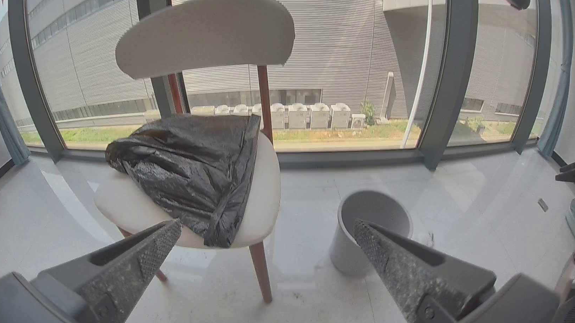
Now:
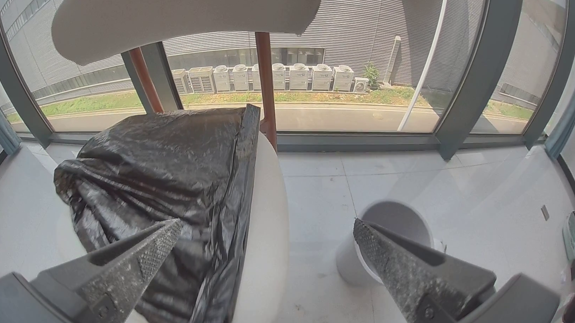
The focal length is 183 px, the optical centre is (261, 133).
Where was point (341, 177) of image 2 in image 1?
[332, 187]
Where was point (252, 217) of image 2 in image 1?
[255, 169]
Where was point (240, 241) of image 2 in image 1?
[248, 177]
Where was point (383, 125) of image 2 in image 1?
[368, 143]
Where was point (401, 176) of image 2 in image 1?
[387, 185]
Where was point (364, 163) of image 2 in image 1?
[353, 175]
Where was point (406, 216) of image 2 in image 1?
[386, 205]
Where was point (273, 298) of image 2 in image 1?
[270, 212]
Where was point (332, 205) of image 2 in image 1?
[325, 209]
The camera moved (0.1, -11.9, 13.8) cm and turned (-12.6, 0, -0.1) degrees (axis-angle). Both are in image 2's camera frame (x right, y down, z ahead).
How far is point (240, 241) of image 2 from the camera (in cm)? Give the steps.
Match in image 1: (248, 177)
Lens distortion: too large to triangulate
Estimated depth ≈ 19.2 cm
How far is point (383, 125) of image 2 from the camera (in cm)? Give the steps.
Match in image 1: (368, 143)
Lens distortion: too large to triangulate
Estimated depth ≈ 83.5 cm
